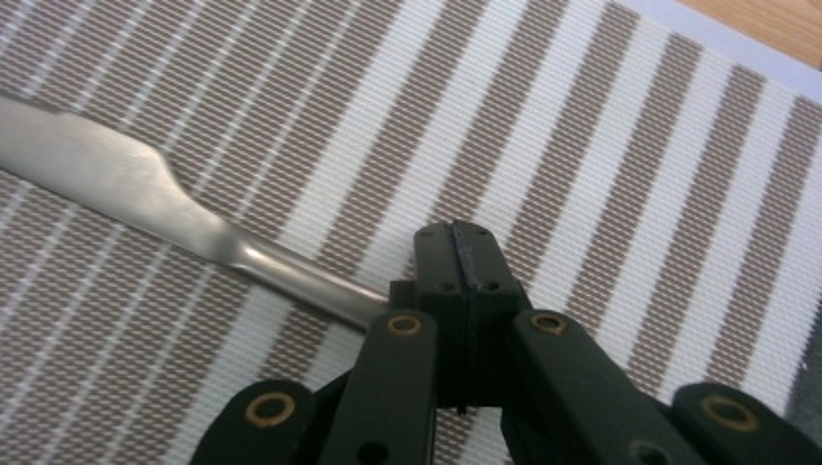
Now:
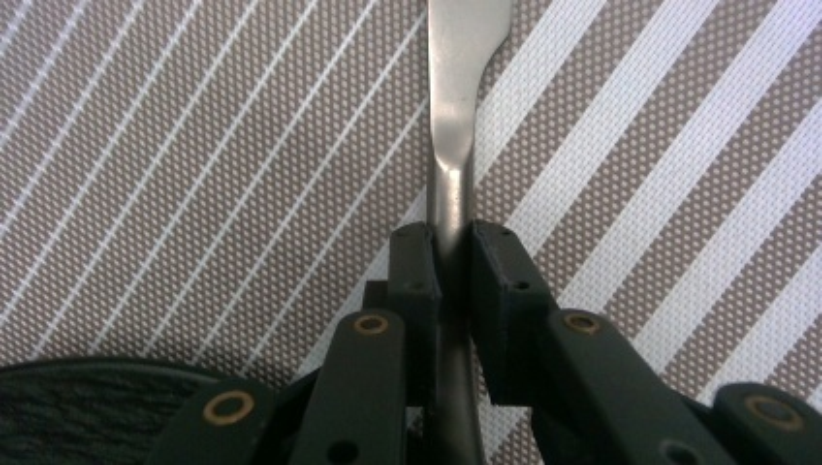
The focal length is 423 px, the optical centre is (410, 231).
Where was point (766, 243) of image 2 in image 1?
[578, 280]
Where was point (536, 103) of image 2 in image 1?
[351, 189]
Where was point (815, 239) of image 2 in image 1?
[614, 269]
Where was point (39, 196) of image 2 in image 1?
out of view
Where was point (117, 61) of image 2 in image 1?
out of view
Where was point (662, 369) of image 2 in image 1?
hidden
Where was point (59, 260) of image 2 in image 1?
out of view
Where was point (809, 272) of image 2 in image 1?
[618, 299]
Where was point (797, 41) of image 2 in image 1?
[554, 112]
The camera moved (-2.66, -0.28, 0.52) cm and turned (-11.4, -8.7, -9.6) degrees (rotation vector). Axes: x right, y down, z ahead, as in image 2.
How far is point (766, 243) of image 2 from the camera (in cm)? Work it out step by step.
In image 1: (578, 280)
Lens distortion: small
Without the rotation = (578, 280) rotated by (11.4, 8.7, 9.6) degrees = (651, 231)
Parallax in x = 651 − 766 = -115 px
Pixels from centre = 651 − 410 = 241 px
Depth = (focal length × move right − pixels from centre × move ahead) ÷ parallax = (423 × (-2.66) − 241 × 0.52) ÷ (-115) = (-1125.18 − 125.32) ÷ (-115) = -1250.5 ÷ (-115) = 10.9 cm
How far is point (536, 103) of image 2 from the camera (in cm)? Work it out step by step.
In image 1: (351, 189)
Lens distortion: small
Without the rotation = (351, 189) rotated by (11.4, 8.7, 9.6) degrees = (430, 98)
Parallax in x = 430 − 536 = -106 px
Pixels from centre = 430 − 410 = 20 px
Depth = (focal length × move right − pixels from centre × move ahead) ÷ parallax = (423 × (-2.66) − 20 × 0.52) ÷ (-106) = (-1125.18 − 10.4) ÷ (-106) = -1135.58 ÷ (-106) = 10.7 cm
